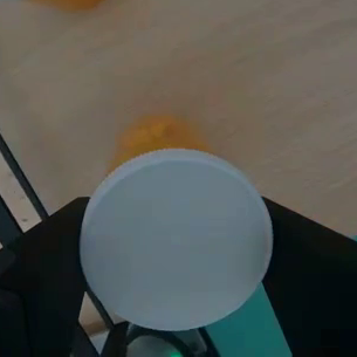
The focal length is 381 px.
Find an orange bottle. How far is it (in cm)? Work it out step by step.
Position in the image: (177, 234)
Edge pixels: (105, 307), (232, 165)
Size in pixels = sqrt((232 - 105)**2 + (307 - 165)**2) = 191 px
Actual size ~ 4.5 cm
Depth = focal length * actual size / size in pixels = 381 * 4.5 / 191 = 9.0 cm
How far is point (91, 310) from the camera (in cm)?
33.7
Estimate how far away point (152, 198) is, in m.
0.083
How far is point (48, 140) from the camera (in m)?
0.171
